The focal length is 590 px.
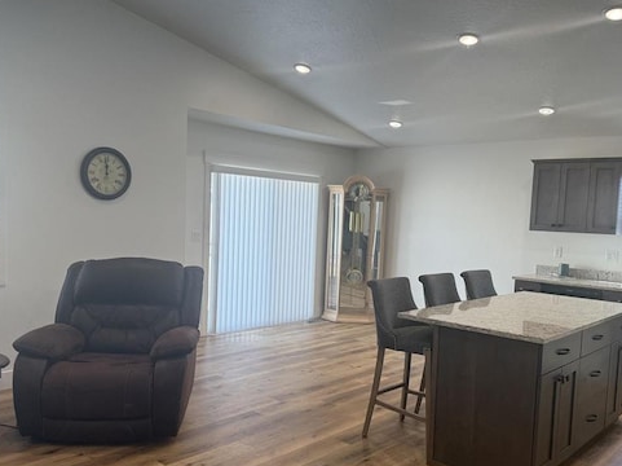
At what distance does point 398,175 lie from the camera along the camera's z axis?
25.5ft

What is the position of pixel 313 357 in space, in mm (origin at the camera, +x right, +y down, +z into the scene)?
(27, 1218, 5685)

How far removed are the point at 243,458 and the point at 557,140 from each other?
4.82 metres

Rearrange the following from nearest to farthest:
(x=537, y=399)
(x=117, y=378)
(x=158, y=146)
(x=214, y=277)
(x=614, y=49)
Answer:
1. (x=537, y=399)
2. (x=117, y=378)
3. (x=614, y=49)
4. (x=158, y=146)
5. (x=214, y=277)

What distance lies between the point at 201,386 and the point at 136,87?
2557 millimetres

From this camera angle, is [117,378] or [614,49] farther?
[614,49]

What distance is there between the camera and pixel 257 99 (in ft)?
19.8

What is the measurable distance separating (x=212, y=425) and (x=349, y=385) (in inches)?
54.0

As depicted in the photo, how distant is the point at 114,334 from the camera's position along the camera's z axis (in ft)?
13.2

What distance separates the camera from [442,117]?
620 centimetres

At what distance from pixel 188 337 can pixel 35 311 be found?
1.69m

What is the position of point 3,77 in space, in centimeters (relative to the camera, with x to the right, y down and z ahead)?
(-221, -112, 441)

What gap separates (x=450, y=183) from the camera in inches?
284

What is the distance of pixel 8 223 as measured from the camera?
447cm

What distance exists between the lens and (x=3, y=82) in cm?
441

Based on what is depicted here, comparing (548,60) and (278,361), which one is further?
(278,361)

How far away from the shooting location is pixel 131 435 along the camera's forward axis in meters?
3.45

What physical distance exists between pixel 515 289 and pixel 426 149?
233 cm

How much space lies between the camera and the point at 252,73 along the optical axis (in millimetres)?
5868

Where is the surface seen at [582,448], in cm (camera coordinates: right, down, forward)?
(171, 135, 355)

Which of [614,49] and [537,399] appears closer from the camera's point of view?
[537,399]

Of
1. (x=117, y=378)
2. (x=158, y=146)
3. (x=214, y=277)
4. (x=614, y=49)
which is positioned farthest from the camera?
(x=214, y=277)

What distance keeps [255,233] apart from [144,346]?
122 inches
